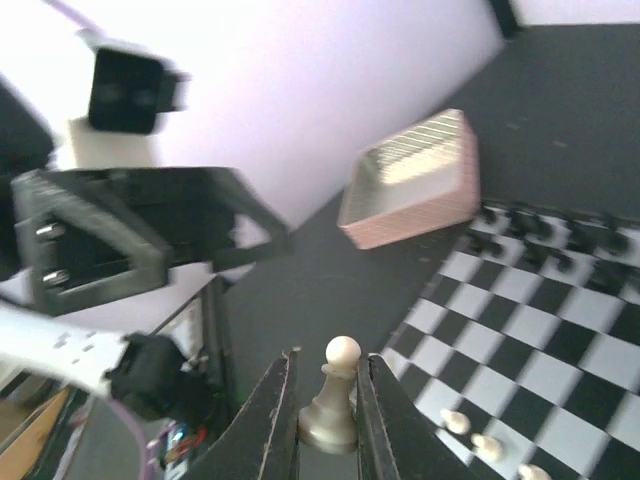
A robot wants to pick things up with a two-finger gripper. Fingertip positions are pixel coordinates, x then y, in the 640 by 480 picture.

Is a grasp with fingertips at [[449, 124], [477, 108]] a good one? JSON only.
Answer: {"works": false, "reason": "misses"}

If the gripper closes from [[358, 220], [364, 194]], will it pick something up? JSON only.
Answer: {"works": false, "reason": "too_narrow"}

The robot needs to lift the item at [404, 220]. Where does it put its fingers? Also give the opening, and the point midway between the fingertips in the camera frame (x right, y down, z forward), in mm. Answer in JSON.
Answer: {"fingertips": [[453, 149], [485, 134]], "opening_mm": 44, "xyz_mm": [208, -133, 527]}

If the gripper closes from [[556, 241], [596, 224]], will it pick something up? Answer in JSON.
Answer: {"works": true}

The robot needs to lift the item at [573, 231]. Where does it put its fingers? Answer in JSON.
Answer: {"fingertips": [[557, 241], [595, 224]]}

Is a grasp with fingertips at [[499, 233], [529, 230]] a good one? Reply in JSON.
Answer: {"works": false, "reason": "slips"}

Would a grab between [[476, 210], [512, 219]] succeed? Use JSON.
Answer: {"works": false, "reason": "finger_hits_object"}

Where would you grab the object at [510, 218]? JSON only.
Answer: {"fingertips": [[502, 217], [536, 221]]}

